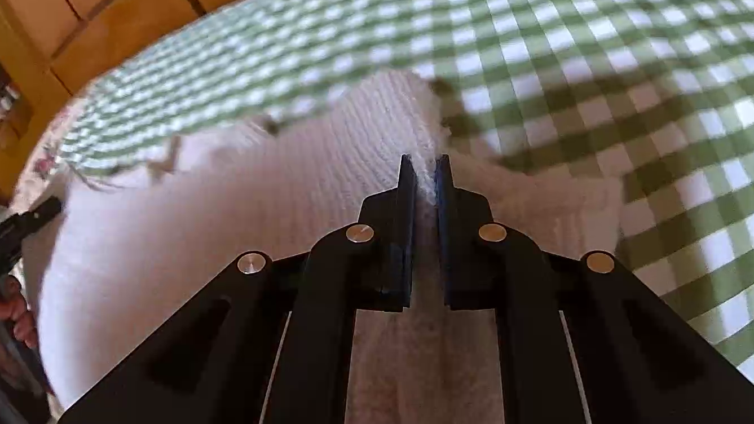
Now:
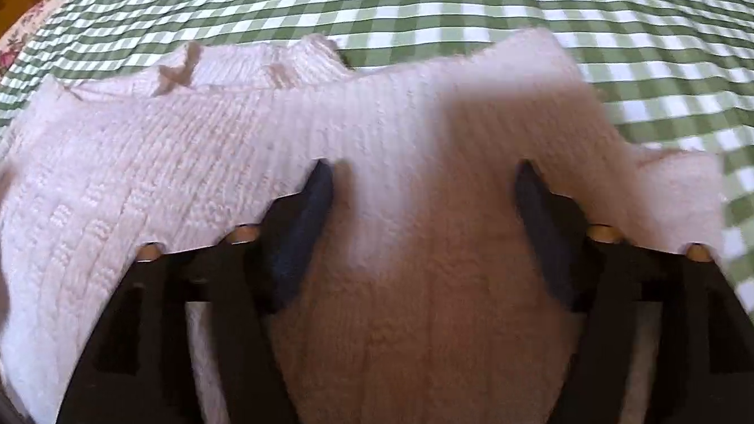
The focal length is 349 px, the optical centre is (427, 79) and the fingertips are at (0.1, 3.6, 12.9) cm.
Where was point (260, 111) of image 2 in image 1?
[205, 189]
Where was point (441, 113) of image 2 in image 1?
[317, 169]
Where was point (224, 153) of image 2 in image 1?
[184, 226]
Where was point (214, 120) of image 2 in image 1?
[175, 202]
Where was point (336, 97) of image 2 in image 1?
[252, 169]
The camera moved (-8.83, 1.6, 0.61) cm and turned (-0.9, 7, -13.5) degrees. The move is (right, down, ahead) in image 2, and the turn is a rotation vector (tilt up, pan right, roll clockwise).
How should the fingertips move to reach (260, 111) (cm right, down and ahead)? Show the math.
In image 1: (205, 189)
Lens distortion: too large to triangulate
Depth by eye ~ 15.4 cm
Right of the camera ~ -8.0 cm
Down from the camera ~ 1.5 cm
From the fingertips = (right, down, depth) - fingertips = (-8.0, 1.5, 15.4) - (0.1, 3.6, 12.9) = (-8.1, -2.1, 2.5) cm
Would closing now pinch that exact spot? no
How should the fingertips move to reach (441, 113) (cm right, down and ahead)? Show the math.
In image 1: (317, 169)
Lens distortion: small
Corrected for the turn = (317, 169) rotated by (0.9, -7, 13.5) degrees = (250, 133)
Parallax in x = 250 - 441 = -191 px
Pixels from centre = 250 - 427 = -177 px
Depth = (focal length * move right - pixels from centre * move ahead) / parallax = (349 * (-8.83) - (-177) * 0.61) / (-191) = (-3081.67 - (-107.97)) / (-191) = -2973.7 / (-191) = 15.6 cm
Right of the camera = (x - centre x) * depth / focal length = (441 - 427) * 15.6 / 349 = 0.6 cm
Down from the camera = (y - centre y) * depth / focal length = (113 - 79) * 15.6 / 349 = 1.5 cm
From the fingertips = (right, down, depth) - fingertips = (0.6, 1.5, 15.6) - (0.1, 3.6, 12.9) = (0.5, -2.1, 2.7) cm
Would closing now pinch that exact spot? no
